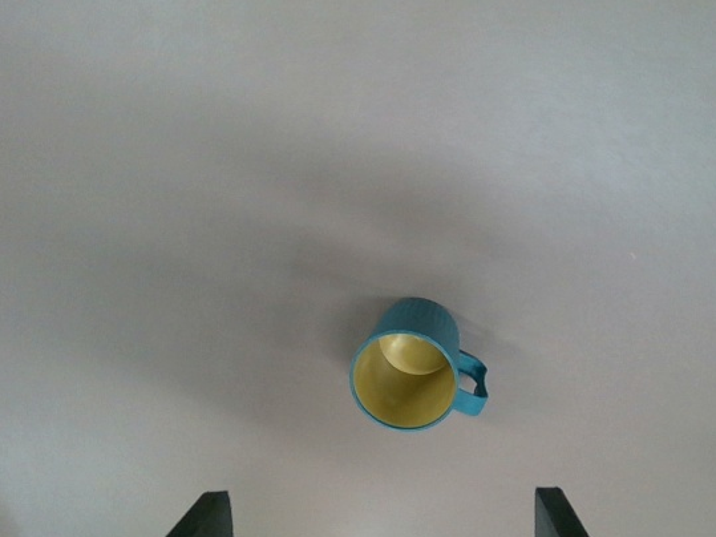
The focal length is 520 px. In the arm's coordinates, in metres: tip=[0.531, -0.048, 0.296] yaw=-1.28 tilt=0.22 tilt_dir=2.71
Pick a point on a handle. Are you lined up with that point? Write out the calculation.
Handle: at (469, 402)
Spot straight below the gripper: (452, 284)
Gap right in the image ≈ 0.019 m
Gap up in the image ≈ -0.072 m
Image right, in the arm's axes = (cos(yaw), sin(yaw)) = (cos(-1.28), sin(-1.28)) = (0.287, -0.958)
Image up, in the arm's axes = (-sin(yaw), cos(yaw)) = (0.958, 0.287)
Move = gap right × image right + gap up × image up = 0.019 × (0.287, -0.958) + (-0.072) × (0.958, 0.287) = (-0.064, -0.039) m
Goal = tip + move = (0.531, -0.048) + (-0.064, -0.039) = (0.467, -0.087) m
Distance to move = √((-0.064)² + (-0.039)²) = 0.075 m
Lined up (within 0.02 m)? 0.075 ≥ 0.02, so no
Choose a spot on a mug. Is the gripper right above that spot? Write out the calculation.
Mug: at (407, 368)
Spot straight below the gripper: (452, 284)
Gap right in the image ≈ -0.040 m
Gap up in the image ≈ -0.079 m
Image right, in the arm's axes = (cos(yaw), sin(yaw)) = (cos(-1.28), sin(-1.28)) = (0.287, -0.958)
Image up, in the arm's axes = (-sin(yaw), cos(yaw)) = (0.958, 0.287)
Move = gap right × image right + gap up × image up = -0.040 × (0.287, -0.958) + (-0.079) × (0.958, 0.287) = (-0.087, 0.016) m
Goal = tip + move = (0.531, -0.048) + (-0.087, 0.016) = (0.444, -0.032) m
Distance to move = √((-0.087)² + 0.016²) = 0.088 m
Lined up (within 0.02 m)? 0.088 ≥ 0.02, so no
